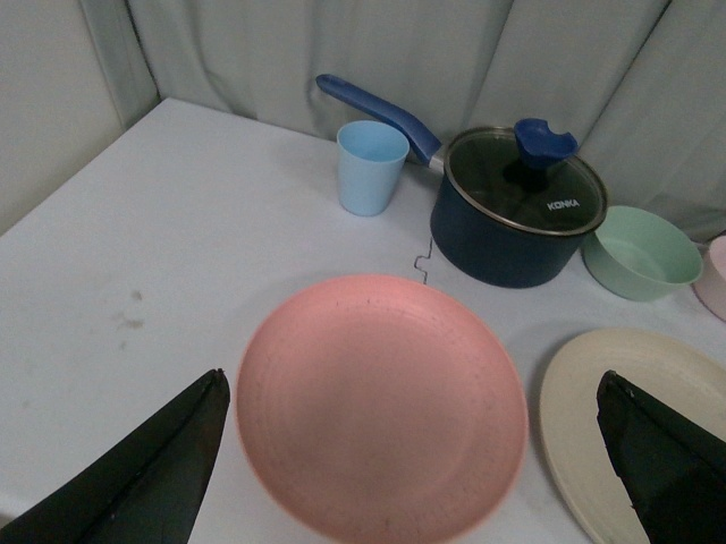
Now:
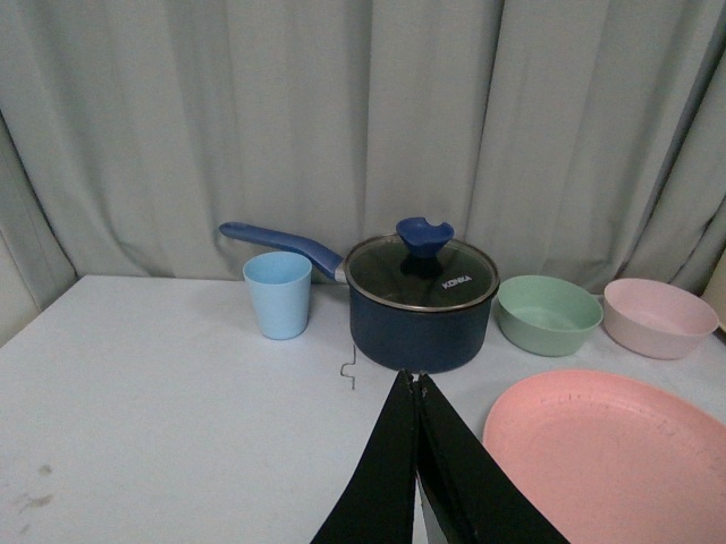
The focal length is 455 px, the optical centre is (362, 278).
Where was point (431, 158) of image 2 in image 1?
[578, 49]
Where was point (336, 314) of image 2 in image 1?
[419, 200]
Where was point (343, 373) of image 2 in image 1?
[416, 265]
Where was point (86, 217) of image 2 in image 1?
[177, 34]
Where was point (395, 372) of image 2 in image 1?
[466, 276]
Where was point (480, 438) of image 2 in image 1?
[536, 363]
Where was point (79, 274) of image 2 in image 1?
[162, 95]
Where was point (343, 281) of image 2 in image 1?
[437, 171]
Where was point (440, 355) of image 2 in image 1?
[517, 272]
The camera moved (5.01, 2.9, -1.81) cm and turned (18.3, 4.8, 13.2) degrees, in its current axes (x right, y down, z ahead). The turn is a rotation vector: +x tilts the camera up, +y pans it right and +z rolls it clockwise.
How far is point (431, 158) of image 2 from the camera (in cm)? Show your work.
Same point in image 1: (578, 49)
Lens distortion: small
Without the rotation = (578, 49) rotated by (-18.3, -4.8, -13.2) degrees = (479, 182)
Shift in x = 479 - 431 = 48 px
Pixels from centre = 479 - 362 = 117 px
Depth = (focal length * move right - pixels from centre * move ahead) / shift = (455 * 5.01 - 117 * (-1.81)) / 48 = (2279.55 - (-211.77)) / 48 = 2491.32 / 48 = 51.9 cm
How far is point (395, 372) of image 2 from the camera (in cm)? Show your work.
Same point in image 1: (466, 276)
Lens distortion: small
Without the rotation = (466, 276) rotated by (-18.3, -4.8, -13.2) degrees = (444, 403)
Shift in x = 444 - 395 = 49 px
Pixels from centre = 444 - 362 = 82 px
Depth = (focal length * move right - pixels from centre * move ahead) / shift = (455 * 5.01 - 82 * (-1.81)) / 49 = (2279.55 - (-148.42)) / 49 = 2427.97 / 49 = 49.6 cm
